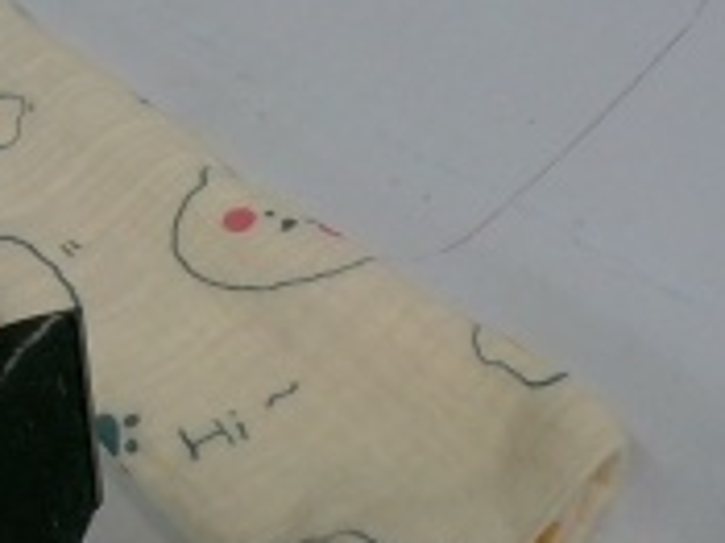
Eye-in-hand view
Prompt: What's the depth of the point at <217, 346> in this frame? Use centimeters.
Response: The camera is 19.3 centimeters from the point at <217, 346>.

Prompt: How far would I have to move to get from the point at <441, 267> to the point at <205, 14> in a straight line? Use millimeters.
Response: Around 140 millimeters, point to point.

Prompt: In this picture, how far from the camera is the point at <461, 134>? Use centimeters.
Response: The depth is 24.7 centimeters.

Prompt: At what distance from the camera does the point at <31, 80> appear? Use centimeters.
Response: 26.4 centimeters from the camera.

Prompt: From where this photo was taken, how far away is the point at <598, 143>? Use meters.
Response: About 0.235 meters from the camera.

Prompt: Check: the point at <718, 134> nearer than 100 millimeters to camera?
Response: no

